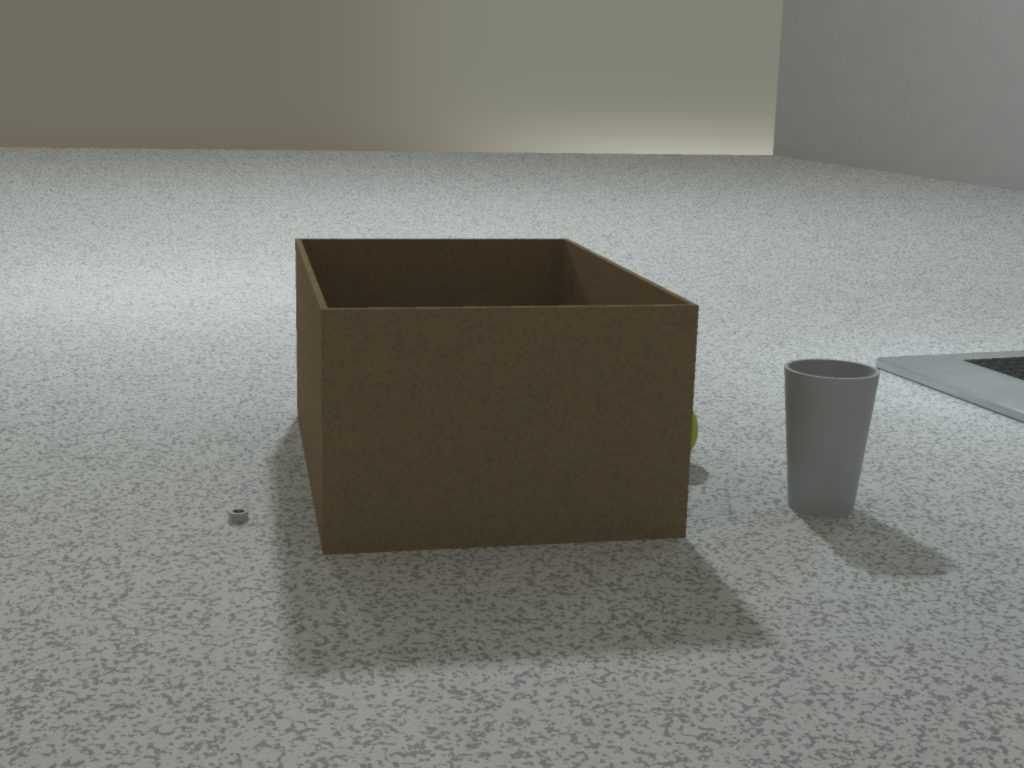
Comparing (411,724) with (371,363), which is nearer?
(411,724)

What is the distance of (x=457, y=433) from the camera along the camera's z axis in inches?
35.62

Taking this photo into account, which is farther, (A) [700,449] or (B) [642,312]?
(A) [700,449]

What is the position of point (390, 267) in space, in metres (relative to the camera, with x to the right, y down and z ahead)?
(-0.114, -0.110, 1.248)

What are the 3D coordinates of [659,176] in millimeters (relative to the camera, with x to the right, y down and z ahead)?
(500, -703, 4491)

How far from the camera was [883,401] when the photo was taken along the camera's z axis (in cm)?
138.4

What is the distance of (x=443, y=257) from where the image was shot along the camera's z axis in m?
1.256

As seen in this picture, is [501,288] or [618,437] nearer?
[618,437]

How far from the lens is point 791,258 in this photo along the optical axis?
2.488m

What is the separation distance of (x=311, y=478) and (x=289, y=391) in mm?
344

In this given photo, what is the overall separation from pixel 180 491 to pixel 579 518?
12.63 inches

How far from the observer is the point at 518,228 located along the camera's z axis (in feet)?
9.393

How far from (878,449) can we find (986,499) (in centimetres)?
15.0

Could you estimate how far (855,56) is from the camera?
5.227m

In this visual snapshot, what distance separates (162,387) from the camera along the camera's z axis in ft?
4.481

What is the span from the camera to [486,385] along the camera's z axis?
901 mm

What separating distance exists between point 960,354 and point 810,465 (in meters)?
0.659
